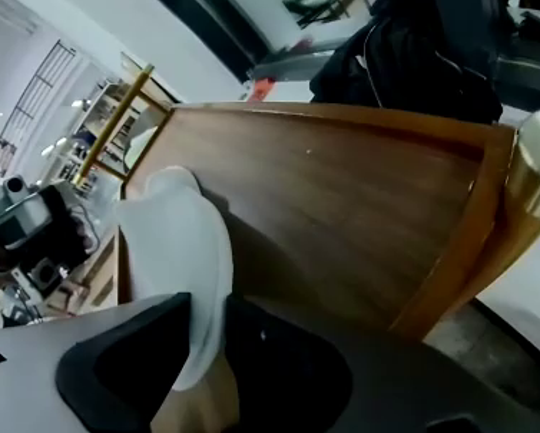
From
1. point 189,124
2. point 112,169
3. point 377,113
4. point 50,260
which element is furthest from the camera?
point 112,169

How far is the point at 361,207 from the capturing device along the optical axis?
12.3 centimetres

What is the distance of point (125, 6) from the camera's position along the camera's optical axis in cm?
48.4

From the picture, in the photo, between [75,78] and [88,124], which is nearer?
[88,124]

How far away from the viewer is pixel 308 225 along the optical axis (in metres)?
0.140

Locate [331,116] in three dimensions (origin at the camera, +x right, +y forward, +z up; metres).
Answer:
(0.047, 0.151, 0.070)

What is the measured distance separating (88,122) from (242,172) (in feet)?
7.346

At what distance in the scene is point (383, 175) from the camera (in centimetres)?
12.1

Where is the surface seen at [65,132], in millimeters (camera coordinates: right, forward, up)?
(-5691, 4036, 2338)

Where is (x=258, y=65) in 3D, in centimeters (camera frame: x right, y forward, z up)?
(-1.8, 89.4, 70.9)

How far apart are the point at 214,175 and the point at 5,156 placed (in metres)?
8.225

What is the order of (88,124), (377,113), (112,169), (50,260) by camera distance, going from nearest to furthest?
(377,113)
(50,260)
(112,169)
(88,124)

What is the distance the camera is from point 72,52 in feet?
10.228

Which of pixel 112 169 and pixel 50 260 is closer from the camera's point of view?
pixel 50 260

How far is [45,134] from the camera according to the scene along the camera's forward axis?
3701 mm

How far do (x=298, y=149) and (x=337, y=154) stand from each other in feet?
0.114

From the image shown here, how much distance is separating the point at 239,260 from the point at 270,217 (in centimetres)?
3.9

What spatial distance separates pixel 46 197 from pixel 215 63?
0.983 meters

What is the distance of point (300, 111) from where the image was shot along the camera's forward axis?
17.6 cm

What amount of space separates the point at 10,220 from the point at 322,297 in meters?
0.229

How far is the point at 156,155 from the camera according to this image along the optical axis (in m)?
0.425

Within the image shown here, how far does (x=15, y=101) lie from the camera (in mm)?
2599
